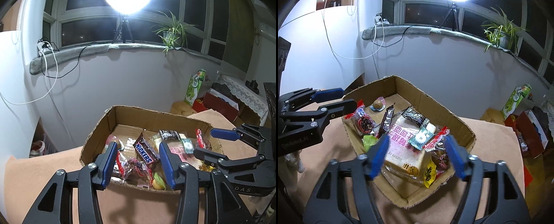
From where the camera stands, is the surface at (168, 156) or the peach cloth at (140, 209) closer? -> the surface at (168, 156)
Is the surface at (136, 98) at a shallower depth than the surface at (106, 193)? -> no
Tell me the distance from the camera to the surface at (203, 155). [centimeters] Roughly is fine. Write numbers in words. -> twelve centimetres
What distance separates the surface at (135, 31) from the camera? [centimeters] Roughly is fine. Write numbers in words. -> one hundred seven centimetres
